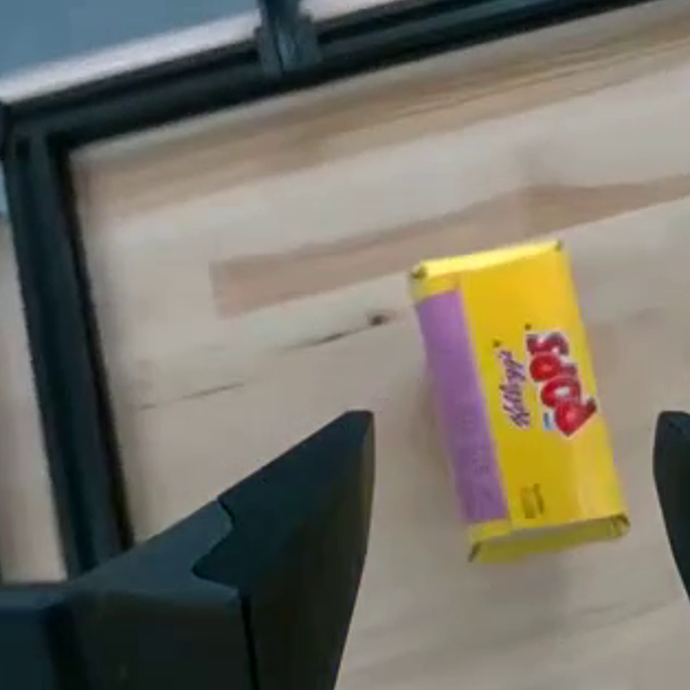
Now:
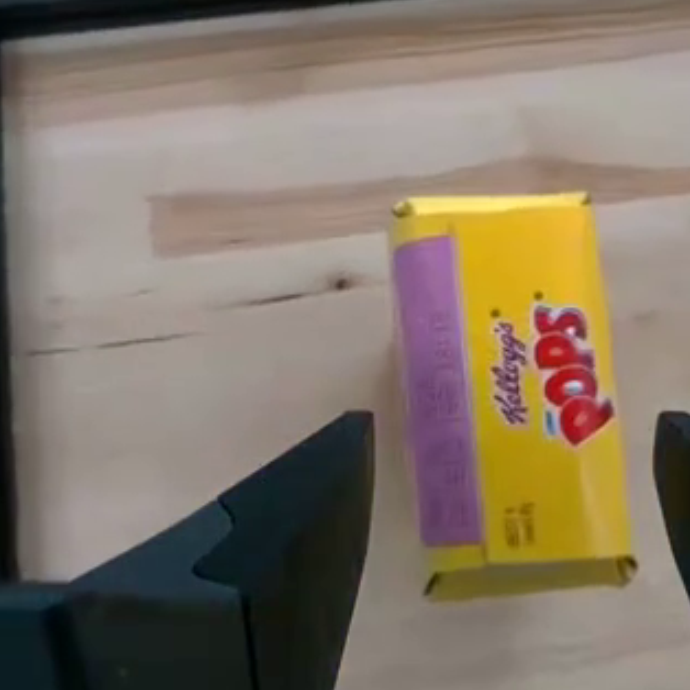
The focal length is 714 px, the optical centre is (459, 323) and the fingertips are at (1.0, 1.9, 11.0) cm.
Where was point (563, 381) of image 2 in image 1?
[554, 389]
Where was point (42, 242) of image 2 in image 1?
[128, 317]
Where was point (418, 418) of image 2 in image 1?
[449, 429]
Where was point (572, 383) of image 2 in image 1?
[561, 389]
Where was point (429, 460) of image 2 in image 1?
[461, 459]
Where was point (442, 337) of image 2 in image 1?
[459, 367]
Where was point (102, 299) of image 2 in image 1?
[182, 358]
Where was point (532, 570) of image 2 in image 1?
[547, 533]
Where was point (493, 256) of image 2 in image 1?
[490, 300]
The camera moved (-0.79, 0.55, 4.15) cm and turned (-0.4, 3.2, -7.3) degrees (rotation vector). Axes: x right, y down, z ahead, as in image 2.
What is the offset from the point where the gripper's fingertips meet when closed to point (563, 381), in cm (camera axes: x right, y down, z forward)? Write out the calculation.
In image 1: (554, 389)
Lens distortion: small
Without the rotation = (554, 389) rotated by (0.4, -3.2, 7.3) degrees = (505, 393)
Parallax in x = 505 - 563 = -58 px
Pixels from centre = 505 - 459 = 46 px
Depth = (focal length * move right - pixels from centre * move ahead) / parallax = (714 * (-0.79) - 46 * 4.15) / (-58) = (-564.06 - 190.9) / (-58) = -754.96 / (-58) = 13.0 cm
Right of the camera = (x - centre x) * depth / focal length = (563 - 459) * 13.0 / 714 = 1.9 cm
Down from the camera = (y - centre y) * depth / focal length = (381 - 323) * 13.0 / 714 = 1.1 cm
From the fingertips = (right, down, depth) - fingertips = (1.9, 1.1, 13.0) - (1.0, 1.9, 11.0) = (0.9, -0.8, 2.0) cm
Would the fingertips close on that exact spot? no
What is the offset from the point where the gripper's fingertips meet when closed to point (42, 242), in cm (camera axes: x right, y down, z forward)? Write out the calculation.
In image 1: (128, 317)
Lens distortion: small
Without the rotation = (128, 317) rotated by (0.4, -3.2, 7.3) degrees = (82, 266)
Parallax in x = 82 - 42 = 40 px
Pixels from centre = 82 - 459 = -377 px
Depth = (focal length * move right - pixels from centre * move ahead) / parallax = (714 * (-0.79) - (-377) * 4.15) / 40 = (-564.06 - (-1564.55)) / 40 = 1000.49 / 40 = 25.0 cm
Right of the camera ~ -14.8 cm
Down from the camera ~ -2.8 cm
From the fingertips = (right, down, depth) - fingertips = (-14.8, -2.8, 25.0) - (1.0, 1.9, 11.0) = (-15.8, -4.7, 14.0) cm
Would the fingertips close on that exact spot? no
